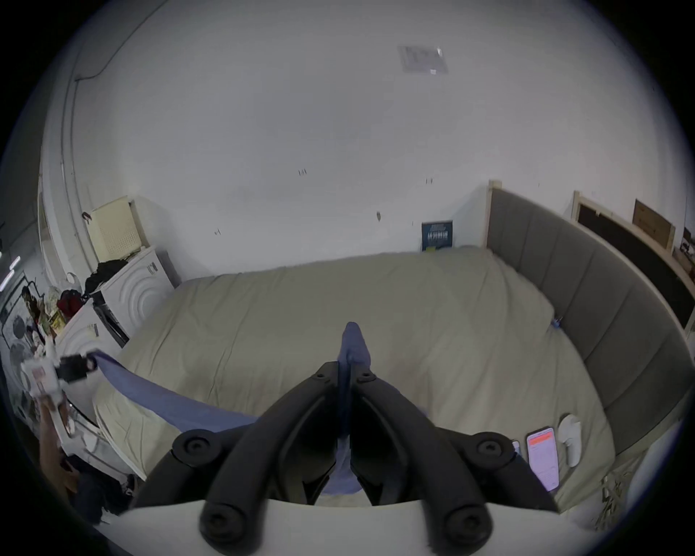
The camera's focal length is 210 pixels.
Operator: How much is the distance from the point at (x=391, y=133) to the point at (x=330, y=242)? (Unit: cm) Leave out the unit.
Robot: 65
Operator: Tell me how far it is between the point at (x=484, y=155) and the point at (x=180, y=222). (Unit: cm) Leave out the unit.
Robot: 189
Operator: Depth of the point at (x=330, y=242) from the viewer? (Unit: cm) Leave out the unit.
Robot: 111
